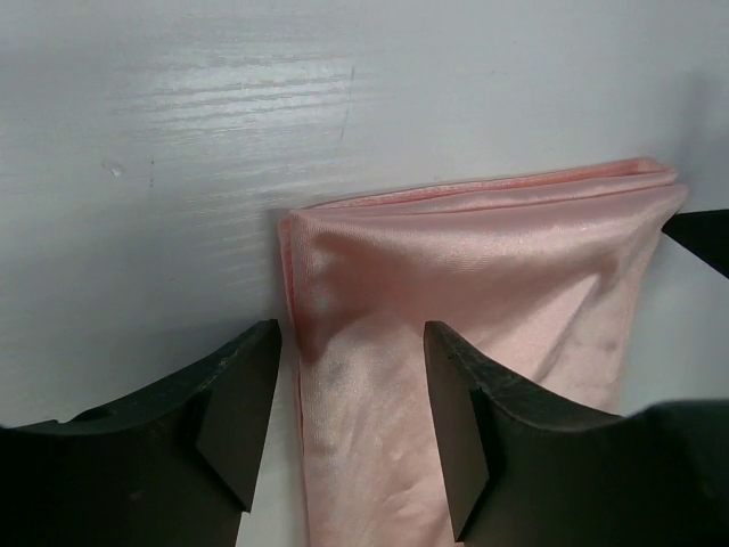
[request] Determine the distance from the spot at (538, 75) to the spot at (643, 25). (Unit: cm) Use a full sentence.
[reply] The Euclidean distance from the spot at (538, 75) to the spot at (643, 25) measures 8.0 cm.
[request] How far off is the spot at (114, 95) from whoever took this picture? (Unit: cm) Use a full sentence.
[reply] Relative to the camera, the spot at (114, 95) sits at a depth of 10.8 cm.
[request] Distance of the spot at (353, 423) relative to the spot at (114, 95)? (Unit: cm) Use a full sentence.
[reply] The straight-line distance between the spot at (114, 95) and the spot at (353, 423) is 14.0 cm.
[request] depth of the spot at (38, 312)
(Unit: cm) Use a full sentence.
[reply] The spot at (38, 312) has a depth from the camera of 11.2 cm.
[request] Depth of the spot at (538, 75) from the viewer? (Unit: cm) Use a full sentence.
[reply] The scene depth at the spot at (538, 75) is 18.7 cm.
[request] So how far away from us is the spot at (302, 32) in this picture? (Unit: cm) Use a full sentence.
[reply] The camera's distance to the spot at (302, 32) comes out to 12.9 cm.
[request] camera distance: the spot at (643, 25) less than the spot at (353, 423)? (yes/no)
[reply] No.
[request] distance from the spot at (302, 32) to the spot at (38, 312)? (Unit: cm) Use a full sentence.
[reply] The spot at (38, 312) lies at a distance from the spot at (302, 32) of about 10.5 cm.
